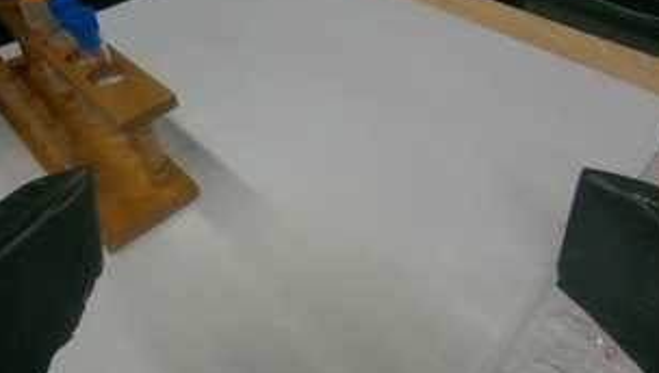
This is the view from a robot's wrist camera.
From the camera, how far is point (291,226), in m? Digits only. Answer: 0.300
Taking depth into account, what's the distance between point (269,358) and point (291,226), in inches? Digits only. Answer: 3.3
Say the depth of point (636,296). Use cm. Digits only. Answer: 7.7
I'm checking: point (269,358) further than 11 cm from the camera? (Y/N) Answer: Y.
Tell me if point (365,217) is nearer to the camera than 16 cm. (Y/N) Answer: N.
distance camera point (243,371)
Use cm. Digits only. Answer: 23.8
